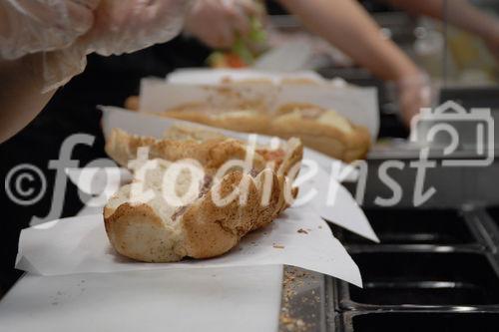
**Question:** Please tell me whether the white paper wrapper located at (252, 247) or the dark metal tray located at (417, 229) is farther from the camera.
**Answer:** the dark metal tray

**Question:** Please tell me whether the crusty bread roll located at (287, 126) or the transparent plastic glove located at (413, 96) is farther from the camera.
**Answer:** the transparent plastic glove

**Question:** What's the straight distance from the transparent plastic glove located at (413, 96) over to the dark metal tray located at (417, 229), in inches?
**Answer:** 17.3 inches

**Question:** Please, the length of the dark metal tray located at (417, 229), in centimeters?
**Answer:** 18.5 centimeters

